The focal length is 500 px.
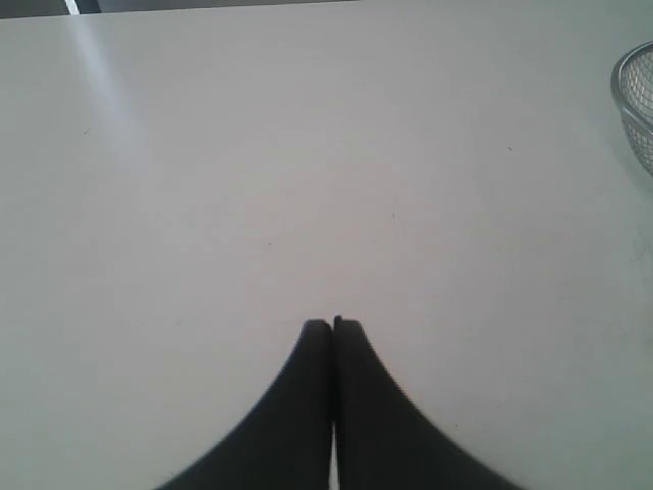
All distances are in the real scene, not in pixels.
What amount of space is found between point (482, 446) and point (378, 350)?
0.065m

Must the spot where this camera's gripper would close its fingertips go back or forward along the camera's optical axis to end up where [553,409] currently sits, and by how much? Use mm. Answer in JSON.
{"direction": "forward", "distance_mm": 117}

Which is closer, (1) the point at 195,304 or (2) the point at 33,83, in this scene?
(1) the point at 195,304

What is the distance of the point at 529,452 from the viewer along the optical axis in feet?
0.729

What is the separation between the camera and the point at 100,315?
28.9 cm

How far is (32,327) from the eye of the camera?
0.934 ft

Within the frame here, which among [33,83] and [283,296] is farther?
[33,83]

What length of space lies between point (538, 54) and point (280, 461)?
533 millimetres

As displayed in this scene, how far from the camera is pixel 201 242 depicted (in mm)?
331

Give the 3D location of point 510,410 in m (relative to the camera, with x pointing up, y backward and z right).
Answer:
(-0.088, -0.237, 0.087)

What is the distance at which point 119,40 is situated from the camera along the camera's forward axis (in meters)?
0.583

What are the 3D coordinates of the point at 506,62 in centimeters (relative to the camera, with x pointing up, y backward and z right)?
(15.7, -49.8, 17.9)

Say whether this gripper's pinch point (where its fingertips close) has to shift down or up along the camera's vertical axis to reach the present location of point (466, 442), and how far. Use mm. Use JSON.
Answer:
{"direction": "down", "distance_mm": 66}

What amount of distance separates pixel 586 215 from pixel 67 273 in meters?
0.335

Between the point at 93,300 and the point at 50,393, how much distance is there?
0.195ft

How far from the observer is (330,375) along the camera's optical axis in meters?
0.090

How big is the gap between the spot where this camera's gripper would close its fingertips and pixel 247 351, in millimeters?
157

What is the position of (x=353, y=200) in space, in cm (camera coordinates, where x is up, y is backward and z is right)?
(1.5, -35.6, 2.0)

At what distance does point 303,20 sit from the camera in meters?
0.603

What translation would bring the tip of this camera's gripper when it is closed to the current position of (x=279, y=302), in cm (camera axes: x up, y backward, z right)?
(-1.5, -17.0, -2.8)

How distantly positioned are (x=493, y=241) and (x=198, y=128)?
0.265 meters

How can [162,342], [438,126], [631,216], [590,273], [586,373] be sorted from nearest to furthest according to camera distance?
[586,373] → [162,342] → [590,273] → [631,216] → [438,126]

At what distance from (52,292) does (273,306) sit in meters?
0.135

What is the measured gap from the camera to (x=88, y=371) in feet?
0.859

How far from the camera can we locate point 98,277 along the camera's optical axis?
1.022 feet

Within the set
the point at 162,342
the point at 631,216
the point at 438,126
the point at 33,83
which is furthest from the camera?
the point at 33,83

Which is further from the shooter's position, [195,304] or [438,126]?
[438,126]
